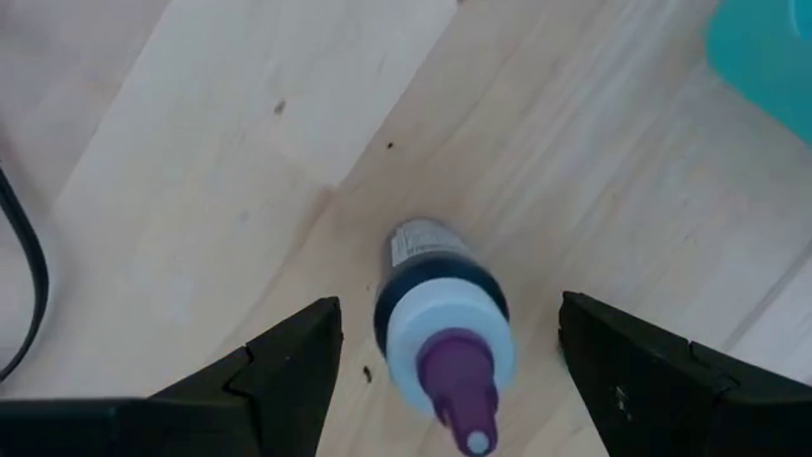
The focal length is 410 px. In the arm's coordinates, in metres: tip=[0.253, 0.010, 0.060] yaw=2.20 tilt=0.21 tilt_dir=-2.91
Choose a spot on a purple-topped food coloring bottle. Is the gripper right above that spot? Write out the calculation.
Purple-topped food coloring bottle: pixel (444, 333)
Spot straight below the gripper: (447, 304)
Gap right in the picture: about -0.005 m
Gap up in the picture: about 0.002 m
Picture right, in the arm's axes = (cos(yaw), sin(yaw)) = (cos(2.20), sin(2.20)) = (-0.589, 0.808)
Picture up, in the arm's axes = (-sin(yaw), cos(yaw)) = (-0.808, -0.589)
Move = gap right * picture right + gap up * picture up = -0.005 * (-0.589, 0.808) + 0.002 * (-0.808, -0.589) = (0.001, -0.005) m
Goal = tip + move = (0.253, 0.010) + (0.001, -0.005) = (0.254, 0.005) m
Length of the move = sqrt(0.001^2 + (-0.005)^2) = 0.005 m
Lined up (within 0.02 m)? 0.005 < 0.02, so yes
